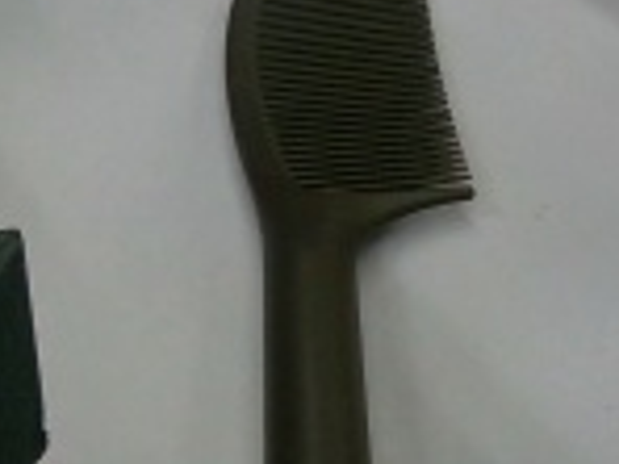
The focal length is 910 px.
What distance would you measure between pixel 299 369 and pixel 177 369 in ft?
0.110

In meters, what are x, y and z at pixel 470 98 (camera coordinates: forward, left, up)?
(0.216, -0.038, 0.031)

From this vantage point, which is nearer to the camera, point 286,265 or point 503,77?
point 286,265

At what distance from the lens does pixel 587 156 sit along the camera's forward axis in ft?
0.655

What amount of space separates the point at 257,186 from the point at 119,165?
0.133ft

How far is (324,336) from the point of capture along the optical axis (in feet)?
0.546

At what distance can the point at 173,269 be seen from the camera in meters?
0.200

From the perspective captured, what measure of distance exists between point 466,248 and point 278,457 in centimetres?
6.4

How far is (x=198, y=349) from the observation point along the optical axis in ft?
0.613

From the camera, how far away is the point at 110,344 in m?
0.191

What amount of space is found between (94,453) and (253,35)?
0.114 m

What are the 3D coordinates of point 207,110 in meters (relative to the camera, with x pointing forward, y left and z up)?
(0.228, 0.025, 0.030)

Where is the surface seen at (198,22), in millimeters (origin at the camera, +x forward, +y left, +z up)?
(249, 30, 56)

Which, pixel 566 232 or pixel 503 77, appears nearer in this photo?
pixel 566 232

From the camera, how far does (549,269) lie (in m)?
0.184

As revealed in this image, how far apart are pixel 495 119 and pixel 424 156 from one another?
0.022 meters

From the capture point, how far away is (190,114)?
22.8 centimetres

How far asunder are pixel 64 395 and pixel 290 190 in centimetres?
6.4

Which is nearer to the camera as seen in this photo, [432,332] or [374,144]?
[432,332]

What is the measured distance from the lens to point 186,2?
0.834 ft

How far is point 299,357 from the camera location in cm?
16.5
